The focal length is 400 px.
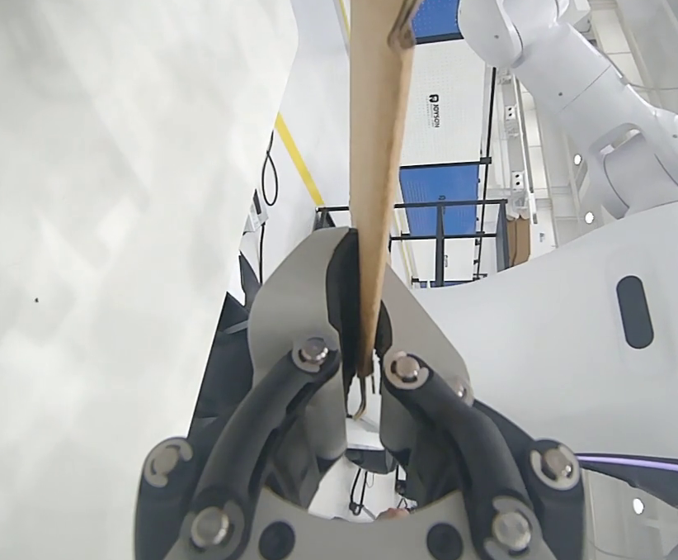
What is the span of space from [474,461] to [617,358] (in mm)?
351

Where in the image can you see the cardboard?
[374, 111]

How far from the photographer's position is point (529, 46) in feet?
1.46

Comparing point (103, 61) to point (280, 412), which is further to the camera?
point (103, 61)

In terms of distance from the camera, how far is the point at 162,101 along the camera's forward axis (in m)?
0.33

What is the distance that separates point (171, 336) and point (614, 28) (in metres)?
6.34

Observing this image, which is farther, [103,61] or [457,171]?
[457,171]

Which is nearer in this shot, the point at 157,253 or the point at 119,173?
the point at 119,173

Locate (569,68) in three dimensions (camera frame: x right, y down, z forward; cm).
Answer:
(28.0, -25.7, 44.3)

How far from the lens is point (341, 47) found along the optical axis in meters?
2.83

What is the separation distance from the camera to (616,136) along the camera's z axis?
0.46 metres

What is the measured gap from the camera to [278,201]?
187.6 centimetres

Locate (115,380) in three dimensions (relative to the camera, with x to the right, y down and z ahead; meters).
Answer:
(-0.159, 0.071, 0.290)

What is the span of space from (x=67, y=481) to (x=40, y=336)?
0.306 ft

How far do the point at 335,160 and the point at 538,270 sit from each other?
2376 mm

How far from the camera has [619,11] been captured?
4.41 meters

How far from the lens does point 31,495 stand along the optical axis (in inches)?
8.91

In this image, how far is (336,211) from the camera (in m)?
2.54
